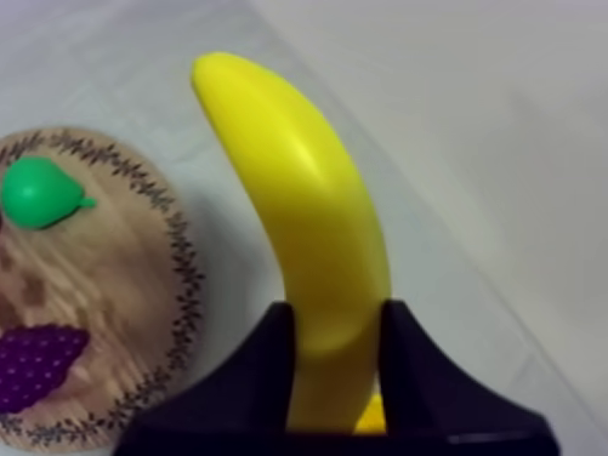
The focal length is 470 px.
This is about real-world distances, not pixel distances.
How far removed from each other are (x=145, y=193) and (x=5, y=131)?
0.17 m

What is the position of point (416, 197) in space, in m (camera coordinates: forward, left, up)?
(0.537, -0.131, 0.036)

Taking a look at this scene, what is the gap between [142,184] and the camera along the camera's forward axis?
0.43 metres

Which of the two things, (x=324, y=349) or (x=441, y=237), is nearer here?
(x=324, y=349)

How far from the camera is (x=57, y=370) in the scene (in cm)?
34.2

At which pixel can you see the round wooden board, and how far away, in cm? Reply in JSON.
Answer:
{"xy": [117, 291], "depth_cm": 40.5}

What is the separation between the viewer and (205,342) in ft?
1.38

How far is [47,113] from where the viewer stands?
42.3 centimetres

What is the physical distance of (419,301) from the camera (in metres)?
0.50

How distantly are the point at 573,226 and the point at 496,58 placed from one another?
0.19 meters

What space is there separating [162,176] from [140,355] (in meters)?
0.17

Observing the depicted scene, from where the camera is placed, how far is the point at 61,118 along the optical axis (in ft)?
1.40

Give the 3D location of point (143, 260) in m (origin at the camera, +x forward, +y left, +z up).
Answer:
(0.417, 0.148, -0.029)

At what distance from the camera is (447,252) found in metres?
0.53

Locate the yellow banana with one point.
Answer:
(299,194)

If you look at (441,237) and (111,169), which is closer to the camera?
(111,169)

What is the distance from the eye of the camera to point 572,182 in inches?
16.24

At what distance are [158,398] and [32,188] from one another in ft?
0.69

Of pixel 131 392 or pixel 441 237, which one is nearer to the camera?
pixel 131 392
